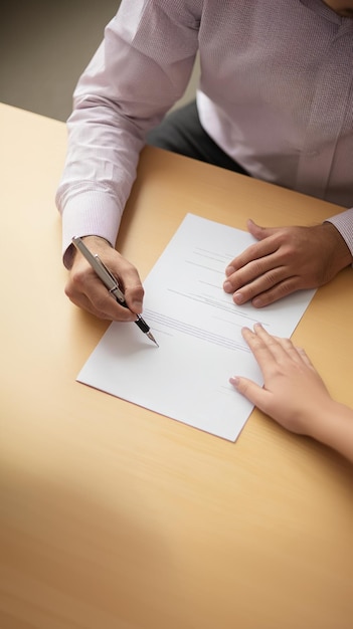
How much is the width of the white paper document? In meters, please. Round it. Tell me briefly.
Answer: The white paper document: about 0.2 meters.
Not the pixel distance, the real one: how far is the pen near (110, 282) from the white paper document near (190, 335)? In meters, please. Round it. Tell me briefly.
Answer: Estimated: 0.1 meters.
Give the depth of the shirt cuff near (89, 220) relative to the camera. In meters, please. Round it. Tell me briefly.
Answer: Close to 1.4 meters.
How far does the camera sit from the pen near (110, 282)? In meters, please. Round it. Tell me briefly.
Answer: Looks like 1.3 meters.
